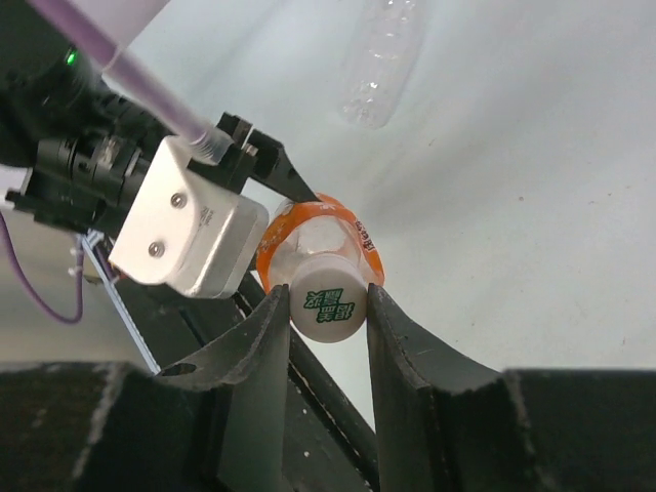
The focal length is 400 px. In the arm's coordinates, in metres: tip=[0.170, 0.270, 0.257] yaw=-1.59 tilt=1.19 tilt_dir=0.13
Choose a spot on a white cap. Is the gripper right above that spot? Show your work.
White cap: pixel (329, 287)
Spot straight below the gripper: (329, 293)
Offset right in the image ≈ 0.004 m
Offset up in the image ≈ 0.001 m
Image right, in the arm's axes = (cos(yaw), sin(yaw)) = (cos(-1.59), sin(-1.59)) = (-0.019, -1.000)
Image up, in the arm's axes = (-sin(yaw), cos(yaw)) = (1.000, -0.019)
Move = offset right · image right + offset up · image up = 0.004 · (-0.019, -1.000) + 0.001 · (1.000, -0.019) = (0.001, -0.004) m
New position = tip + move = (0.170, 0.270) + (0.001, -0.004) = (0.171, 0.266) m
Distance to move = √(0.001² + (-0.004)²) = 0.004 m
Lined up (within 0.02 m)? 0.004 < 0.02, so yes
